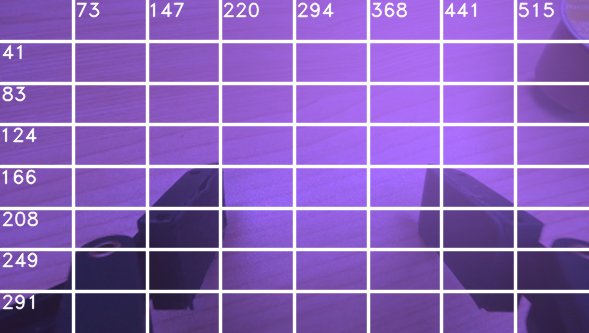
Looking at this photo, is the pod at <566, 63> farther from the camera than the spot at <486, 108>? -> no
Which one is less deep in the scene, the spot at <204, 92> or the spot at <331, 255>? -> the spot at <331, 255>
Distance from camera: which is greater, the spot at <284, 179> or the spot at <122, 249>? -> the spot at <284, 179>
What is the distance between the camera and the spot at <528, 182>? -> 0.116 m
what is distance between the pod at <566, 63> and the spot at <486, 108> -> 0.030 m
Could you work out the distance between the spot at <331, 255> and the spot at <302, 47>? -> 0.104 m
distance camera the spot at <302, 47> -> 0.153 m
